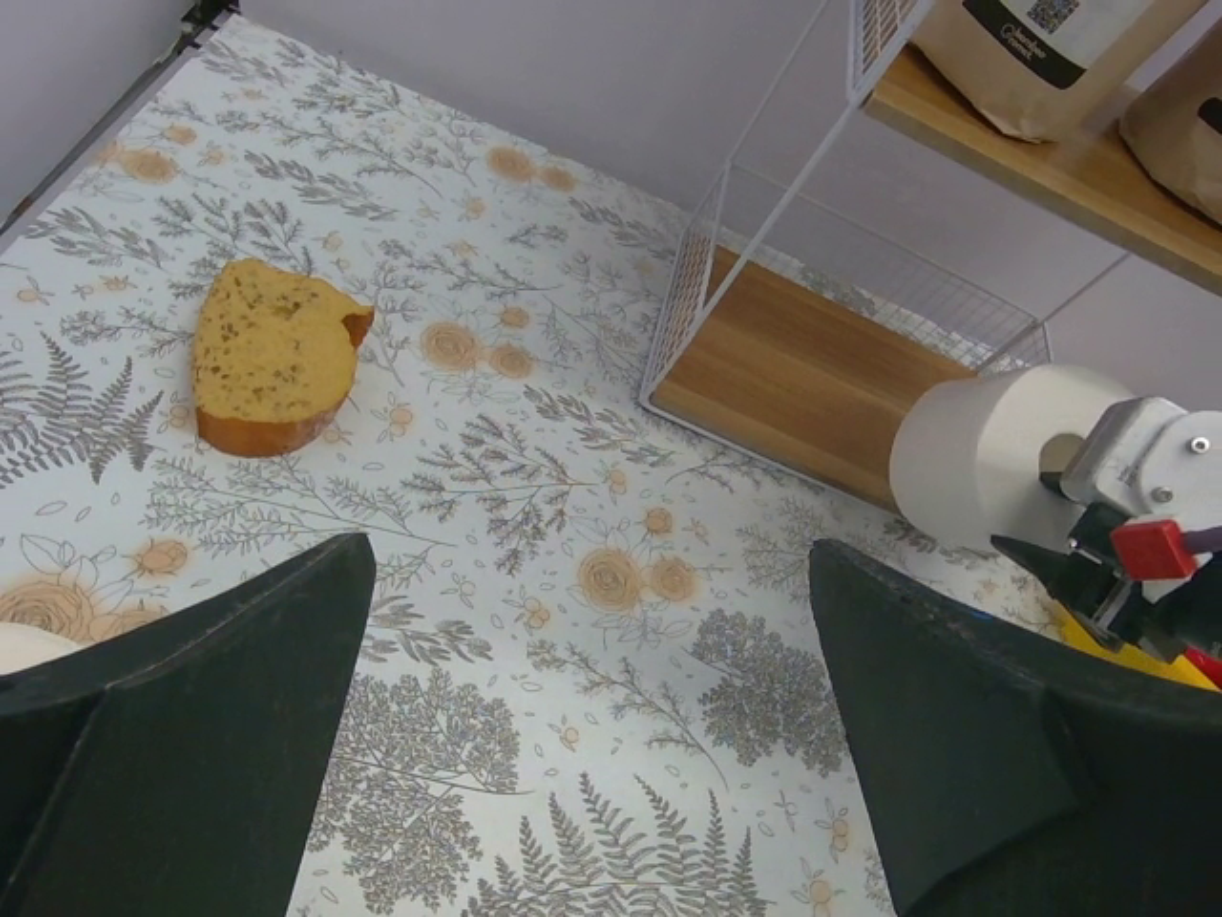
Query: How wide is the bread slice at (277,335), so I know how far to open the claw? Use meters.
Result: Around 0.082 meters
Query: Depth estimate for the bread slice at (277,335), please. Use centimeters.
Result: Around 41.4 centimeters
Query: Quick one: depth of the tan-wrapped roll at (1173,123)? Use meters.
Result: Around 0.368 meters
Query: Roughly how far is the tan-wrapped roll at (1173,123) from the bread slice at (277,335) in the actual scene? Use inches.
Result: Around 18.7 inches
